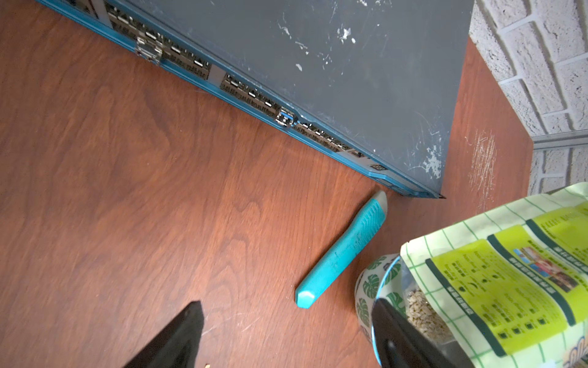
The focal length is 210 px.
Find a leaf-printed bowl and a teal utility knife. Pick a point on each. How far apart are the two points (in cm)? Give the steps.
Leaf-printed bowl: at (378, 282), depth ~ 20.1 cm
Teal utility knife: at (370, 217), depth ~ 23.9 cm
Offset across the image ~ 5.5 cm
Depth offset = 23.9 - 20.1 = 3.8 cm
Distance = sqrt(offset across the image**2 + depth offset**2) = sqrt(5.5**2 + 3.8**2) = 6.7 cm
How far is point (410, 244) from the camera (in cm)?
20.9
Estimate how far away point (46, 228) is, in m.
0.125
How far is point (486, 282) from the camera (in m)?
0.174
